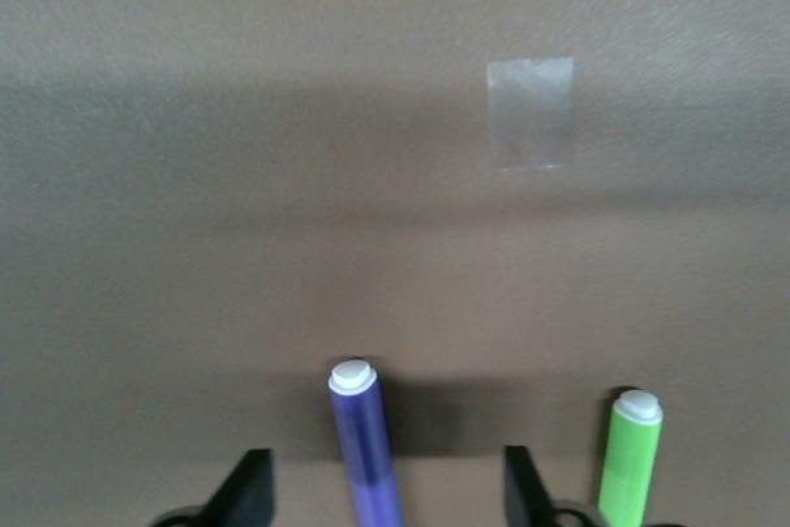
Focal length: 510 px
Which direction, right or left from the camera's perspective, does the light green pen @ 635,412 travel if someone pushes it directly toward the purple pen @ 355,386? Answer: Left
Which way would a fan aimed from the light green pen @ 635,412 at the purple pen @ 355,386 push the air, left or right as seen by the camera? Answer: Left
